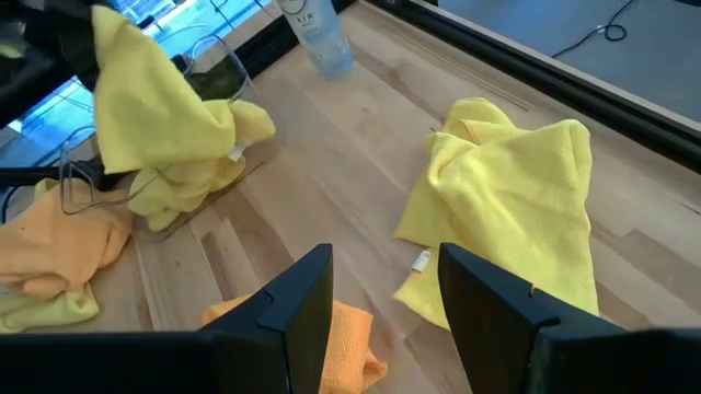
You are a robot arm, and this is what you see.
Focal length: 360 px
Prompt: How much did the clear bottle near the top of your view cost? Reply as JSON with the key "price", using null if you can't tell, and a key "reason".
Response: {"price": null, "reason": "The photo doesn't show what the bottle cost."}

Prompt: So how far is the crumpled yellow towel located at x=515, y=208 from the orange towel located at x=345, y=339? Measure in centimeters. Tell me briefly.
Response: Somewhere around 17cm.

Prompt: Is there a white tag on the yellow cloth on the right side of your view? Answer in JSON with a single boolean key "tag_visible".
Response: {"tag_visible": true}

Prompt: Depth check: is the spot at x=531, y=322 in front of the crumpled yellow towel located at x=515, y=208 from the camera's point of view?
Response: yes

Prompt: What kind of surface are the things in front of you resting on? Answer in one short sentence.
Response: They are on a light wood-look surface with a plank pattern.

